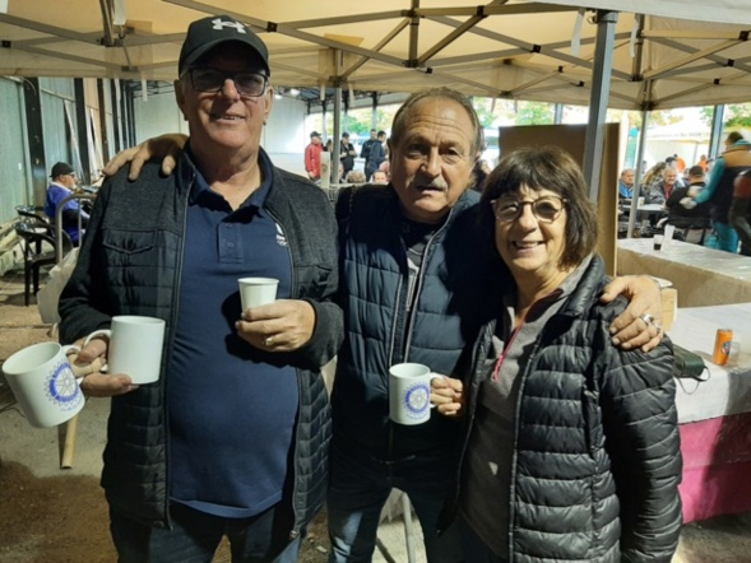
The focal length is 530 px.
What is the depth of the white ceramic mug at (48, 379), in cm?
108.6
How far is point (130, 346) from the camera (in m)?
1.188
